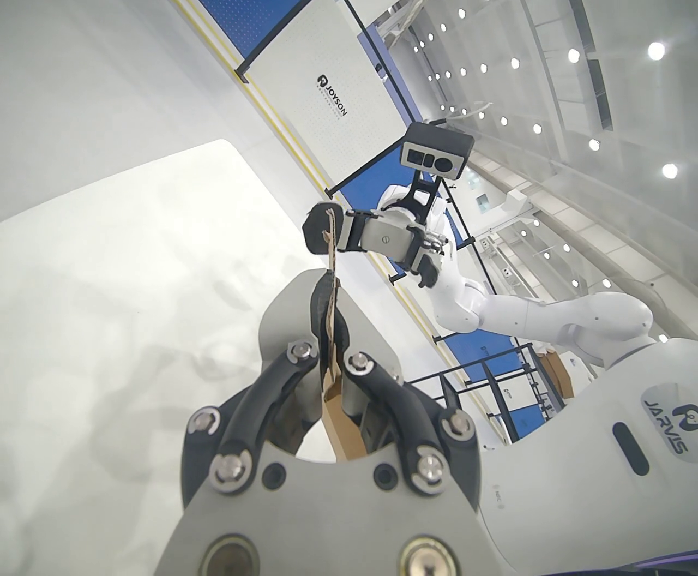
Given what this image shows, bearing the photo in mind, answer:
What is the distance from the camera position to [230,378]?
0.33 m

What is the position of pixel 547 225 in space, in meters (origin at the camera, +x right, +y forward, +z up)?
(4.254, 4.992, 1.331)

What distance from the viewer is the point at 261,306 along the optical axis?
1.444ft

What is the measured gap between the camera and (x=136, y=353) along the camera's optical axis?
0.824 ft

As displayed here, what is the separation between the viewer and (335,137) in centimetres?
271.3

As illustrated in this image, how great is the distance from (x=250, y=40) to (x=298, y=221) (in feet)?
5.95

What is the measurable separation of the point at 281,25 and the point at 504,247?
5525 mm

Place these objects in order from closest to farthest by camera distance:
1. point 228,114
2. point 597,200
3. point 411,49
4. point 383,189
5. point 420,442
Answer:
1. point 420,442
2. point 228,114
3. point 383,189
4. point 597,200
5. point 411,49

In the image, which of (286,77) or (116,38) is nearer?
(116,38)

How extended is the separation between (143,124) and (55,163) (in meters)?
0.55

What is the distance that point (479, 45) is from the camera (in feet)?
14.38

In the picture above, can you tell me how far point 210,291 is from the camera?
0.36 metres

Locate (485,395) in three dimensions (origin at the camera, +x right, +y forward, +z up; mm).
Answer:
(2207, 3710, -1489)

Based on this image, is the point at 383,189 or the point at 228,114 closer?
the point at 228,114

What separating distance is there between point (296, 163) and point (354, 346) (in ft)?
9.91

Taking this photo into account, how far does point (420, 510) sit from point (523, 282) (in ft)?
20.90

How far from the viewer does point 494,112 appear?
17.020 feet

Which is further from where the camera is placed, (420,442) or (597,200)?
(597,200)

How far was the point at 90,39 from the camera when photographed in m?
1.10

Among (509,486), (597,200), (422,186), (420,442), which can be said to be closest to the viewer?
(420,442)

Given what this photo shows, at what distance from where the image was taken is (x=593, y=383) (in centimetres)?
40.6

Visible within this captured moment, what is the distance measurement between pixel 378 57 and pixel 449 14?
4225 millimetres

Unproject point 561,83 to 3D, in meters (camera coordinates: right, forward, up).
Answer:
(3.369, 3.494, 3.096)
